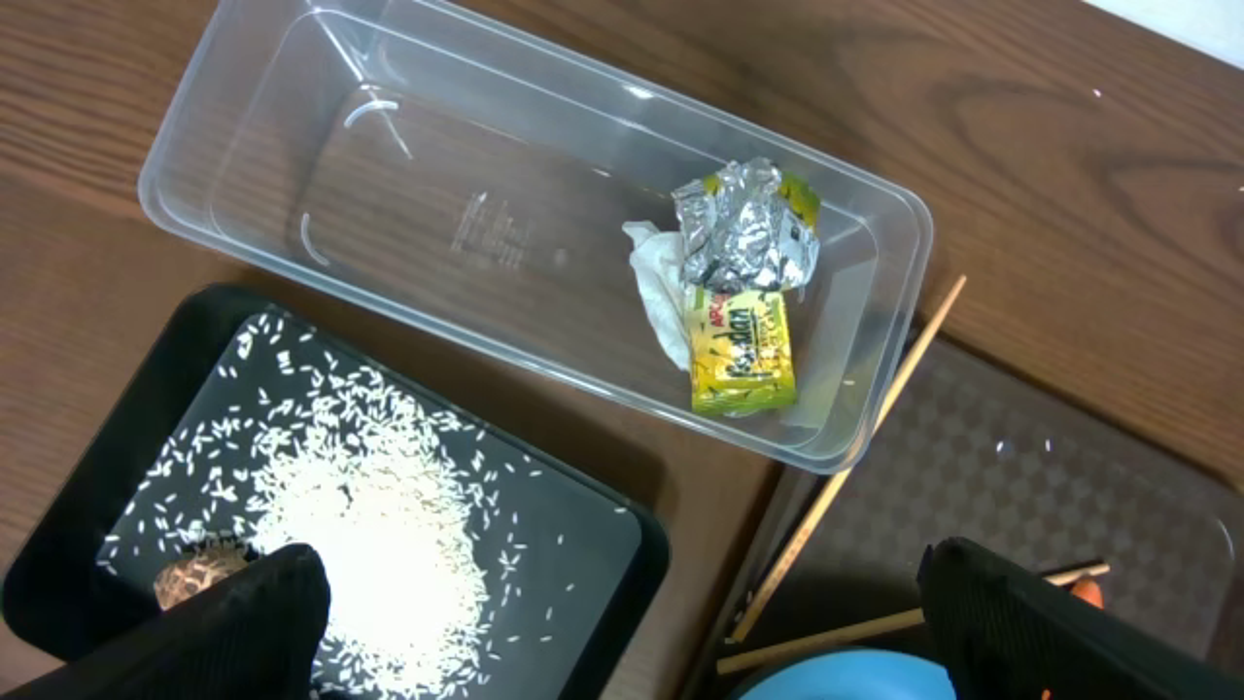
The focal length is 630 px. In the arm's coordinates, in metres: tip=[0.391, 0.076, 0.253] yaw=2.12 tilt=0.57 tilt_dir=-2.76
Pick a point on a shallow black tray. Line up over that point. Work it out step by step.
Shallow black tray: at (70, 605)
Going straight down, the gripper lands at: (573, 463)
Error right in the picture ~ -0.249 m
Error up in the picture ~ -0.074 m
Picture right, in the arm's axes = (cos(yaw), sin(yaw)) = (cos(2.12), sin(2.12)) = (-0.522, 0.853)
Picture up, in the arm's axes = (-sin(yaw), cos(yaw)) = (-0.853, -0.522)
Move = error right * picture right + error up * picture up = -0.249 * (-0.522, 0.853) + (-0.074) * (-0.853, -0.522) = (0.193, -0.174) m
New position = tip + move = (0.391, 0.076) + (0.193, -0.174) = (0.584, -0.098) m
Distance to move = sqrt(0.193**2 + (-0.174)**2) = 0.260 m
Already lined up (within 0.02 m)? 0.260 >= 0.02, so no
